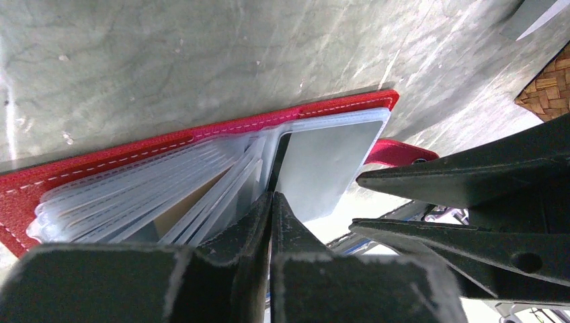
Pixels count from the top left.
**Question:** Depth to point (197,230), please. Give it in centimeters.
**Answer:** Roughly 10.1 centimeters

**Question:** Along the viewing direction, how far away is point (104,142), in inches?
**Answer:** Roughly 3.3 inches

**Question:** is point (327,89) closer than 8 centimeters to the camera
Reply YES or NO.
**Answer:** NO

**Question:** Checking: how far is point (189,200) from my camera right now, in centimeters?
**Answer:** Roughly 10.1 centimeters

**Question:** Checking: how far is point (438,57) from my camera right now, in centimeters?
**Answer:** Roughly 14.7 centimeters

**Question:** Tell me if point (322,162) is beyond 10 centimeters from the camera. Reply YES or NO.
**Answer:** YES

